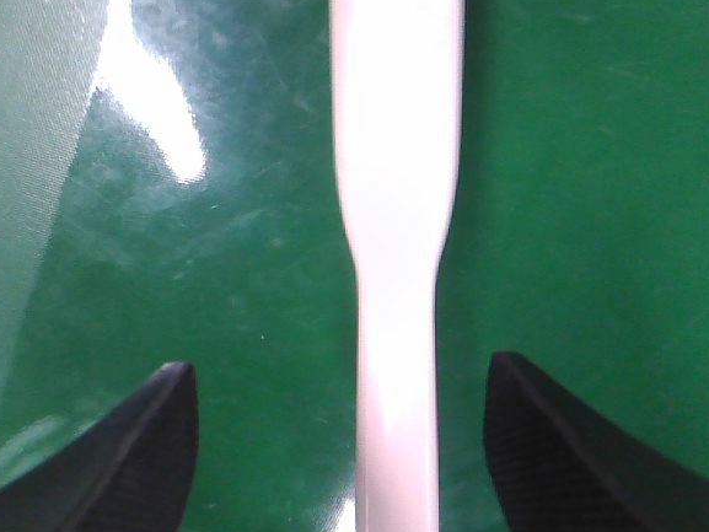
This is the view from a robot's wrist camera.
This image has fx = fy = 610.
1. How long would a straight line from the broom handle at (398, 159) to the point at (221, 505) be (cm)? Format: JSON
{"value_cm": 17.1}
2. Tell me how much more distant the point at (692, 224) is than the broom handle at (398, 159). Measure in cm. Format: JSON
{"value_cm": 6.3}
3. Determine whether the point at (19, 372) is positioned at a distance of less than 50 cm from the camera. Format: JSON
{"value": true}
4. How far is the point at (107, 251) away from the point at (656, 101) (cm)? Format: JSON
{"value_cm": 22.9}
